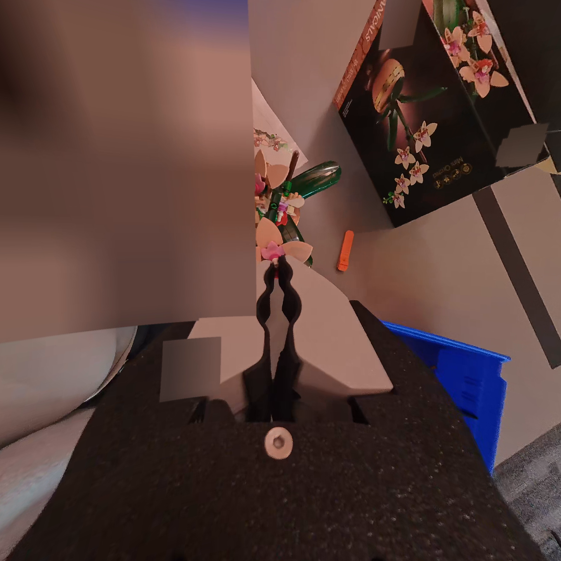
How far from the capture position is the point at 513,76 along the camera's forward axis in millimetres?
285

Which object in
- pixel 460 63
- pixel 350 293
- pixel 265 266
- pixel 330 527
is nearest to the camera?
pixel 330 527

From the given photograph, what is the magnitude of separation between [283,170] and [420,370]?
0.170m

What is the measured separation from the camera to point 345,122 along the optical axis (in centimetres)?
42.6

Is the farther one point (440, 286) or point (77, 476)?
point (440, 286)

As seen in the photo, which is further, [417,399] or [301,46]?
[301,46]

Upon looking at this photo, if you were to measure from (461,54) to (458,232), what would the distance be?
293 mm

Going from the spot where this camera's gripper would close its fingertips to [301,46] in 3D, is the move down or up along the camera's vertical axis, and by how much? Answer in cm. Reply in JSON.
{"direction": "up", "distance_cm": 41.4}

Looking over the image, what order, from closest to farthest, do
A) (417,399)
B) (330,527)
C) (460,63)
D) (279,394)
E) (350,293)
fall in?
(330,527) < (417,399) < (460,63) < (279,394) < (350,293)

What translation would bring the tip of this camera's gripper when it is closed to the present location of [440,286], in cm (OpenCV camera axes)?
(29.9, 2.2, 29.5)

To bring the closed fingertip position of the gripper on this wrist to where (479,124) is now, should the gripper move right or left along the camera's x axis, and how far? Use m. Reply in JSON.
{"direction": "right", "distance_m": 0.209}

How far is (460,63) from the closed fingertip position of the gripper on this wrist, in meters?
0.303

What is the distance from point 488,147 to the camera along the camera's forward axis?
0.246 meters

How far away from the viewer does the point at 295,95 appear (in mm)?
420

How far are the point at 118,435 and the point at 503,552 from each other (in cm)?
7.5

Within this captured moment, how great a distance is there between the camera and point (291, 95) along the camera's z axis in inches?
16.49

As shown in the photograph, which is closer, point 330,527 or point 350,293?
point 330,527

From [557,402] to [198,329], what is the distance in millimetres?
713

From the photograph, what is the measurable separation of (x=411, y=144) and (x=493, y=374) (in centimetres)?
34.4

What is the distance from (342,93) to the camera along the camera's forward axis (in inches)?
15.69

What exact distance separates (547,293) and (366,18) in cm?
64.3

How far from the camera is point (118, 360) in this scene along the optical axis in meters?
0.393

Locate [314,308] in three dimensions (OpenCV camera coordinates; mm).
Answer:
(13, 11, 91)

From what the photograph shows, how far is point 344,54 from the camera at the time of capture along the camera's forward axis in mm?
439

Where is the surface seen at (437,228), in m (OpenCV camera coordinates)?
(0.297, -0.099, 0.445)

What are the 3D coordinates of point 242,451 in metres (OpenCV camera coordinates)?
(-0.008, 0.035, 0.048)

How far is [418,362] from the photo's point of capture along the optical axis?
7.1 centimetres
